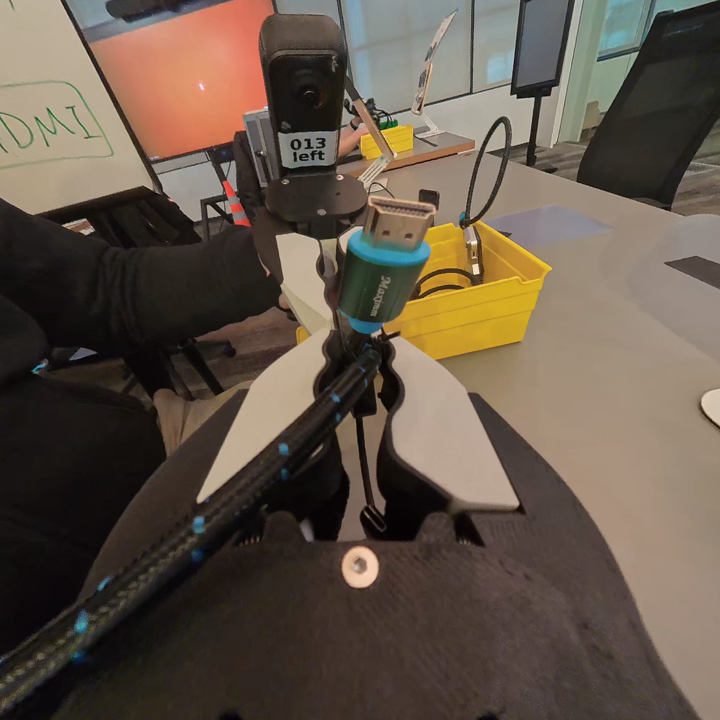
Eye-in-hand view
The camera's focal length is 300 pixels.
Of the point at column 120, row 360 and the point at column 641, row 578, the camera is farther from the point at column 120, row 360.
Between the point at column 346, row 30 and the point at column 582, row 299, the distance is 192 inches.
As far as I can tell, the point at column 62, row 357 is 19 inches from the camera.
